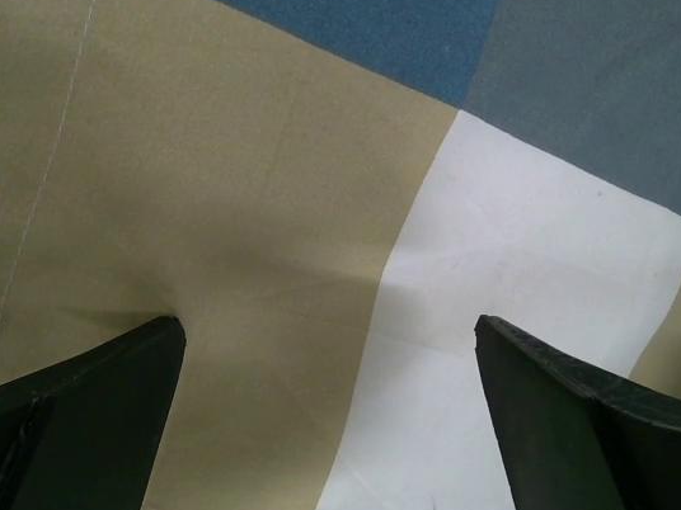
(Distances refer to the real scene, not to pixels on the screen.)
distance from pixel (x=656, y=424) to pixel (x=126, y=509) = 11 cm
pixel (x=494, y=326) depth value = 13 cm
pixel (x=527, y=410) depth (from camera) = 11 cm
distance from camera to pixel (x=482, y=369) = 14 cm
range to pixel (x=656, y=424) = 7 cm
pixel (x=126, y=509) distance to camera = 11 cm
